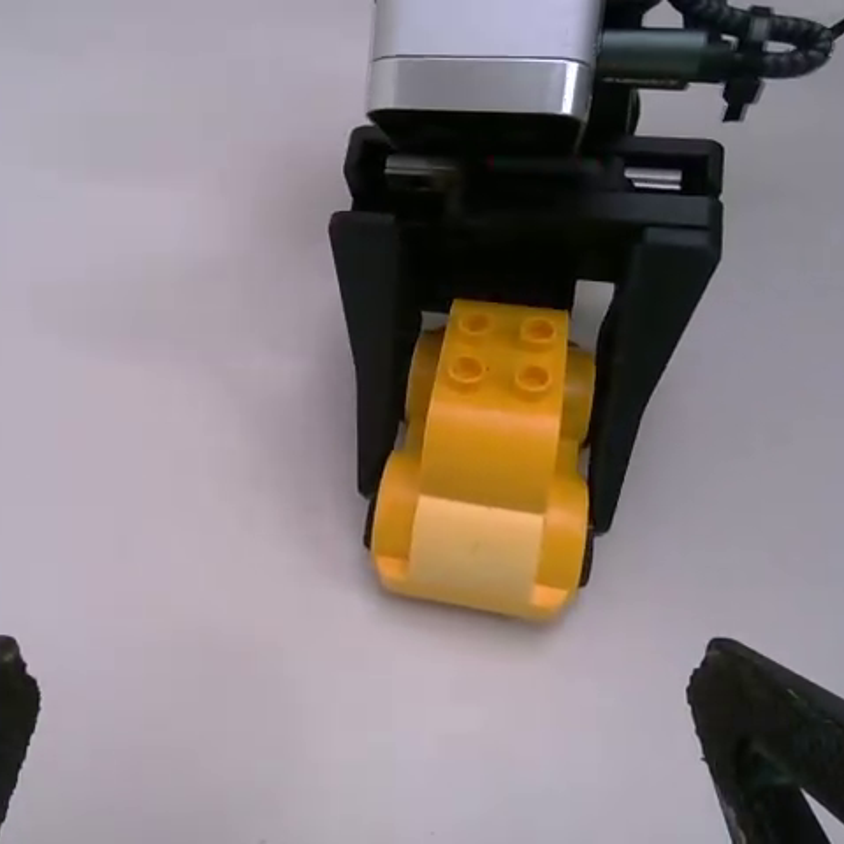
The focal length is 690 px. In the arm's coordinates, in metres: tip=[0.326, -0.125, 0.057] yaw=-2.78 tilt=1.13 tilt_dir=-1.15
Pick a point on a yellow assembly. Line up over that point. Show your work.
Yellow assembly: pixel (482, 510)
Where the gripper would land: (407, 802)
Gap right in the image: about 0.025 m
Gap up in the image: about 0.059 m
Image right, in the arm's axes = (cos(yaw), sin(yaw)) = (cos(-2.78), sin(-2.78)) = (-0.935, -0.354)
Image up, in the arm's axes = (-sin(yaw), cos(yaw)) = (0.354, -0.935)
Move = gap right * image right + gap up * image up = 0.025 * (-0.935, -0.354) + 0.059 * (0.354, -0.935) = (-0.002, -0.064) m
New position = tip + move = (0.326, -0.125) + (-0.002, -0.064) = (0.324, -0.189) m
Length of the move = sqrt((-0.002)^2 + (-0.064)^2) = 0.064 m
Already lined up (within 0.02 m)? 0.064 >= 0.02, so no
